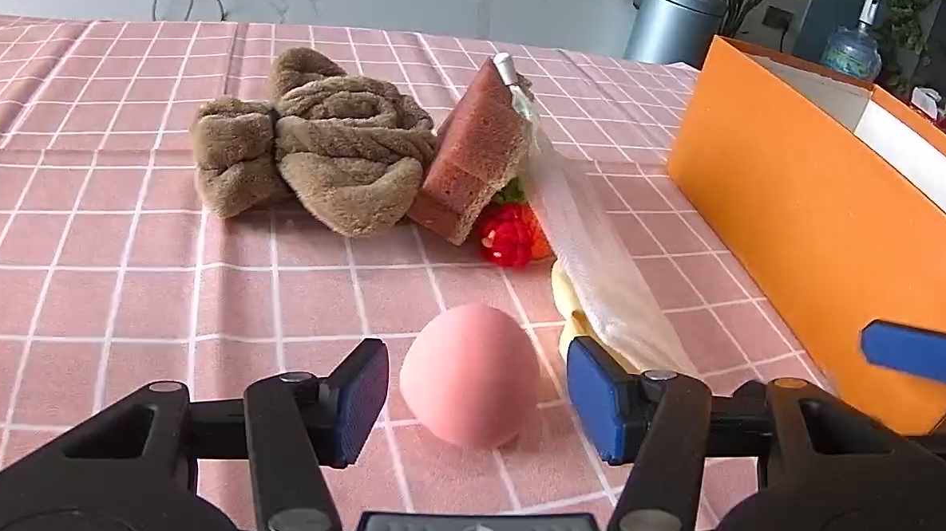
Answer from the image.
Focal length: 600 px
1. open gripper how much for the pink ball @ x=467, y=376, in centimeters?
4.8 centimeters
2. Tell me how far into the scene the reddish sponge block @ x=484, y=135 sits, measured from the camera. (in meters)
0.276 meters
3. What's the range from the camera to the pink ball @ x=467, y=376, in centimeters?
19.1 centimeters
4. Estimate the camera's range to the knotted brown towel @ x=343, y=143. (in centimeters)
28.5 centimeters
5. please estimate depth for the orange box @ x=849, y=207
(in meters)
0.276 meters
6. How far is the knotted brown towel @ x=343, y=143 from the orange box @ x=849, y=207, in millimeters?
268 millimeters
